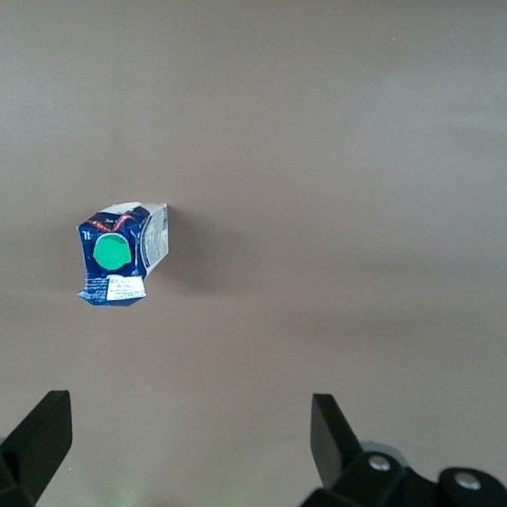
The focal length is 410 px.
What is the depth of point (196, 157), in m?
0.54
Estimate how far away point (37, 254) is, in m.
0.57
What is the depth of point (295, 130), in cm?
53.7
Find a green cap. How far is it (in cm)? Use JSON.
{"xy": [110, 252], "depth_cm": 37.4}
